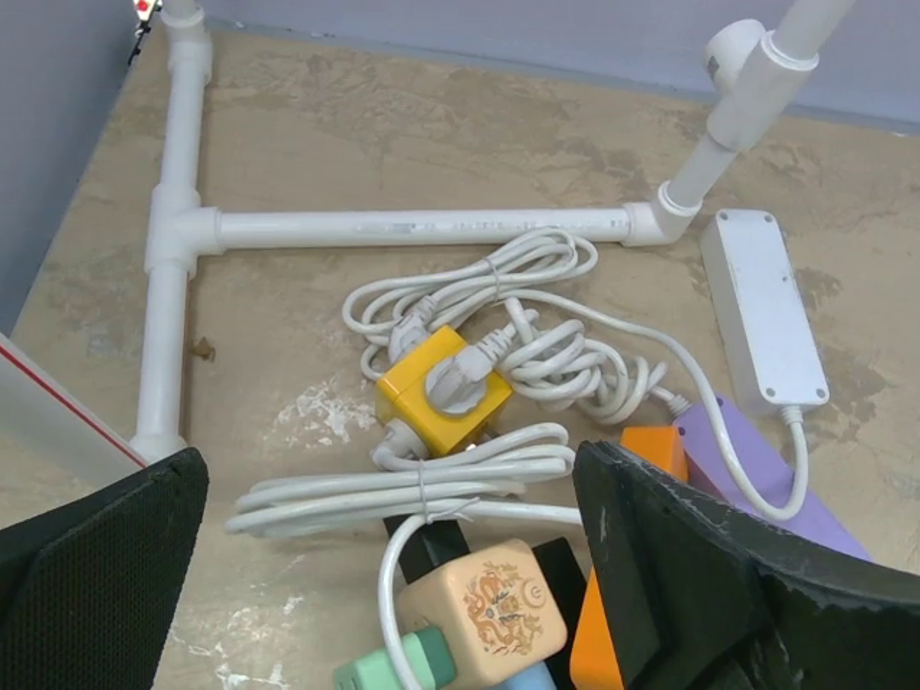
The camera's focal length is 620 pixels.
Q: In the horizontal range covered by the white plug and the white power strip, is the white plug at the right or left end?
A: left
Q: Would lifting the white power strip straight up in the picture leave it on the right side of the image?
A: yes
